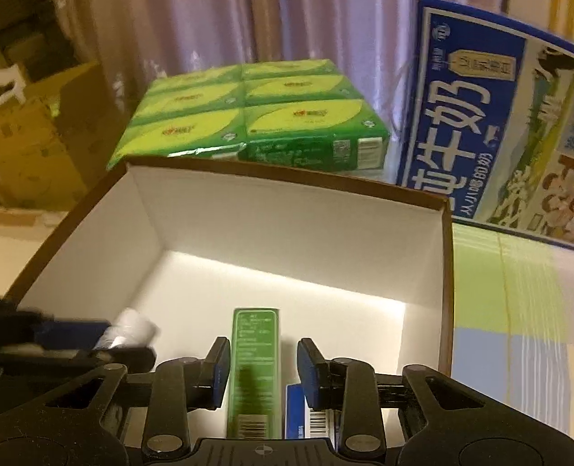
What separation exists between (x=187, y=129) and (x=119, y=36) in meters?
1.304

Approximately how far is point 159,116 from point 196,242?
0.500 feet

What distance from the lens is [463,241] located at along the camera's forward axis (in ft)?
1.062

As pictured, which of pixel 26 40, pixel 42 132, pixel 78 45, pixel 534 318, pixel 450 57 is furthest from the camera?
pixel 78 45

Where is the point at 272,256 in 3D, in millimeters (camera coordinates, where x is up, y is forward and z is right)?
(-19, 283, -12)

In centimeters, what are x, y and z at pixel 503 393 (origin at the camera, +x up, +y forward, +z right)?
(-12.3, 21.1, 17.9)

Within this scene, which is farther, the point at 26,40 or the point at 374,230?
the point at 26,40

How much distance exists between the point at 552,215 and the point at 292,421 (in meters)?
0.342

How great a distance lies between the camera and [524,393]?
0.677 ft

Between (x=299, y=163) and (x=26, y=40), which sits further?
(x=26, y=40)

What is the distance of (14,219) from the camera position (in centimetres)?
83.9

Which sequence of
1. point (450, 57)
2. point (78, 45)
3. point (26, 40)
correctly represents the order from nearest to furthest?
point (450, 57) → point (26, 40) → point (78, 45)

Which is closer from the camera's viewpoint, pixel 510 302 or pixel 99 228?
pixel 99 228

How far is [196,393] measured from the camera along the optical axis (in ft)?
0.290

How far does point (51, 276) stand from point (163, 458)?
0.198 metres

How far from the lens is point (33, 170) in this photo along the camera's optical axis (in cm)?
79.5

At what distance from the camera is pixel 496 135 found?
0.842 ft

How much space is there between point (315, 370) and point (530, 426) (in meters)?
0.067

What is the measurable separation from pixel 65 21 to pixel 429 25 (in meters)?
1.706

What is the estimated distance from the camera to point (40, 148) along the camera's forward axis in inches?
29.11

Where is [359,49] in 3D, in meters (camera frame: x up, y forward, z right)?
(0.674, 1.091, 0.273)

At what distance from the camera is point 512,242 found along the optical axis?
320 millimetres

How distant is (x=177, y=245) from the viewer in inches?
12.39
